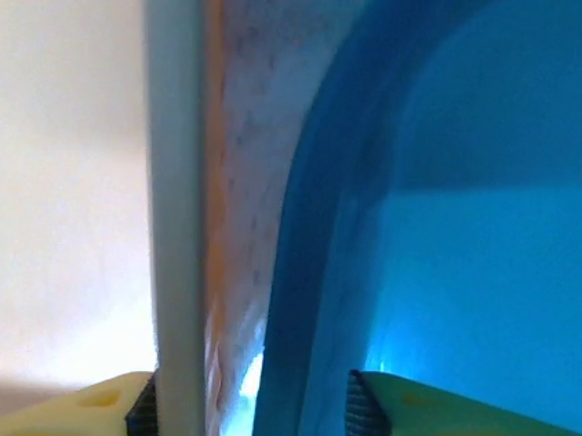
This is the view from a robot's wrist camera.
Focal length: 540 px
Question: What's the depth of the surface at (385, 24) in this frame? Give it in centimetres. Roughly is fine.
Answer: Approximately 11 centimetres.

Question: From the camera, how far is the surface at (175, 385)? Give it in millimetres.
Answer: 78 millimetres.

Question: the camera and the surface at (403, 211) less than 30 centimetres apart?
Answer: Yes

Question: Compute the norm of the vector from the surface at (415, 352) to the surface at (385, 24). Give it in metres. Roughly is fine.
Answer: Around 0.08 metres.

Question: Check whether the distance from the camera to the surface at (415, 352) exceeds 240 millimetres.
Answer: No

